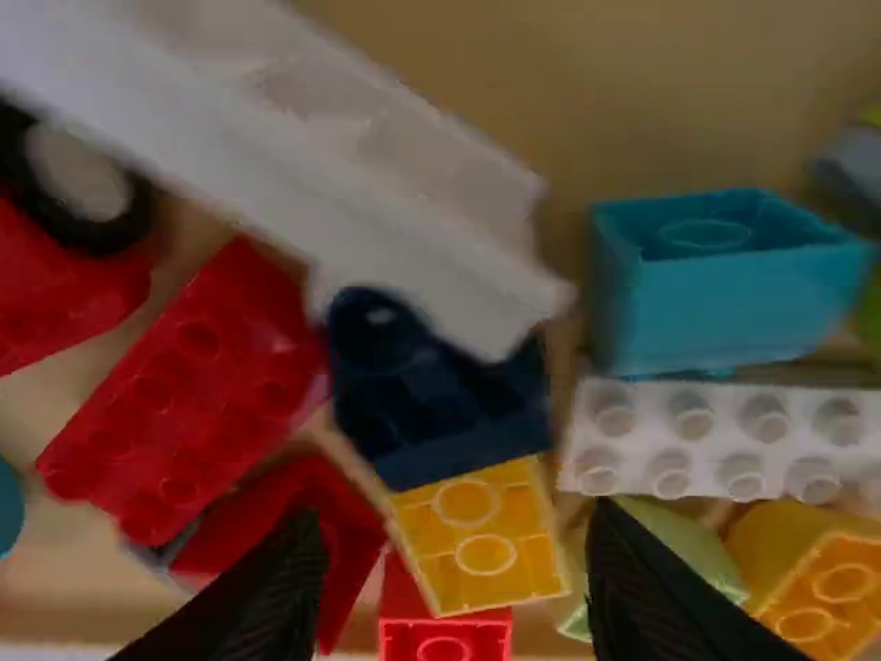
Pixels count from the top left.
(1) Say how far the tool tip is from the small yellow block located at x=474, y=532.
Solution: about 2.0 centimetres
